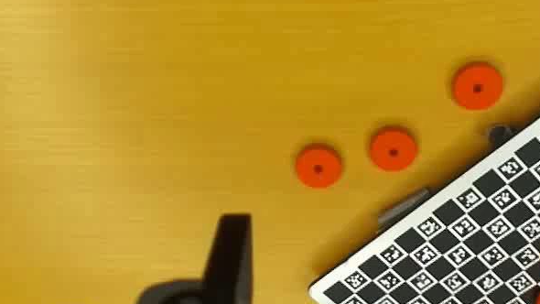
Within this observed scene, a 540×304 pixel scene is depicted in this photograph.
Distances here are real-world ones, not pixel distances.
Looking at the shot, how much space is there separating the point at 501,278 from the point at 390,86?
19.6cm

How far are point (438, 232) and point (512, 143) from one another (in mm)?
95

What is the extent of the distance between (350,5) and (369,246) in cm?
19.9

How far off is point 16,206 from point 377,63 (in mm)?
335

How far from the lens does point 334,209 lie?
0.565 metres

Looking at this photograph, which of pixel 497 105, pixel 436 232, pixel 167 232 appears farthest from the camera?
pixel 167 232

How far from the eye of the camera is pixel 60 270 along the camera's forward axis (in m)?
0.623

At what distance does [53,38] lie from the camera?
0.527 metres

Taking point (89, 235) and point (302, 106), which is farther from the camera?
point (89, 235)

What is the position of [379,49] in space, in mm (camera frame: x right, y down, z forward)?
(83, -77, 501)

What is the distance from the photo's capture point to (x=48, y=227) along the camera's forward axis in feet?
1.982

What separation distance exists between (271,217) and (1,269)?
25.7 cm

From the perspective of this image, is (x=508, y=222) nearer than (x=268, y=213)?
Yes

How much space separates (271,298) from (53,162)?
22.4cm

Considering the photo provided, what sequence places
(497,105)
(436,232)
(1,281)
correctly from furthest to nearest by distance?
(1,281) → (436,232) → (497,105)

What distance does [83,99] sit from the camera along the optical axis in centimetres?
54.7

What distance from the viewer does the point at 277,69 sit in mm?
517

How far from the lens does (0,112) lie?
56.0 cm

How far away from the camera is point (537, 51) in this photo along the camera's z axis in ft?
1.603

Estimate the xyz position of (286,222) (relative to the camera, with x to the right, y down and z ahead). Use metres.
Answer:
(0.014, 0.061, 0.577)

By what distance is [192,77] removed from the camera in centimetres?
52.8

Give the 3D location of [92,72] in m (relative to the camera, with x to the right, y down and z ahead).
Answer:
(-0.138, -0.062, 0.536)
